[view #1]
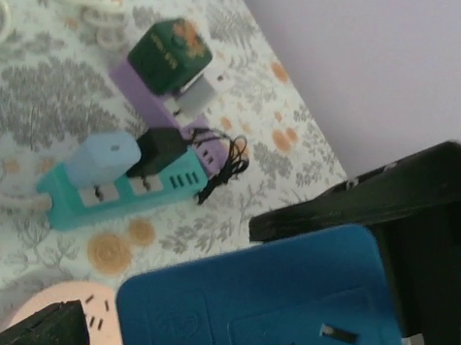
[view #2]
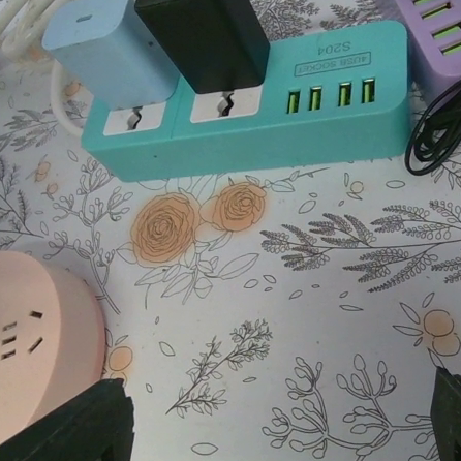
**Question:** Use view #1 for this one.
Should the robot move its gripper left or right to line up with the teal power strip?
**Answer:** Left.

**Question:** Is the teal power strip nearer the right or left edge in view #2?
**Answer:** Right.

